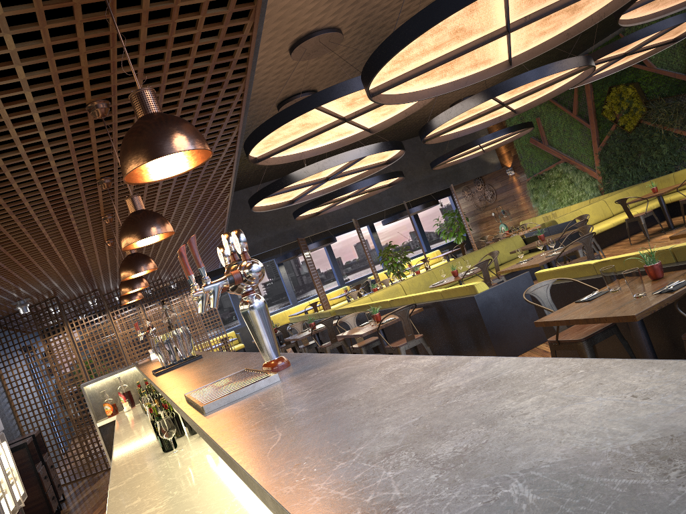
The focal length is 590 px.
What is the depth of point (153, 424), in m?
4.05
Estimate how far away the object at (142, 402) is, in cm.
576.8
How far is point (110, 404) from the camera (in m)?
6.67
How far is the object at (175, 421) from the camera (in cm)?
387.2
